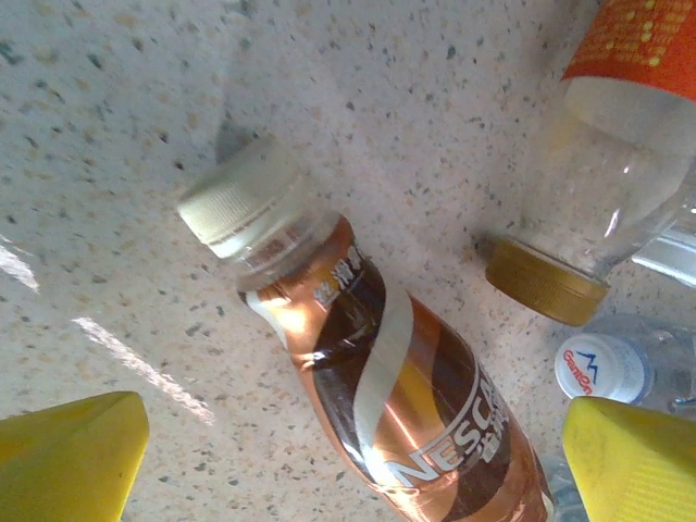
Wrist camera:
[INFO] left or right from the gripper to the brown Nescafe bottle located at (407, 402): right
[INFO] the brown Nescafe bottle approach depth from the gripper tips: 1.8cm
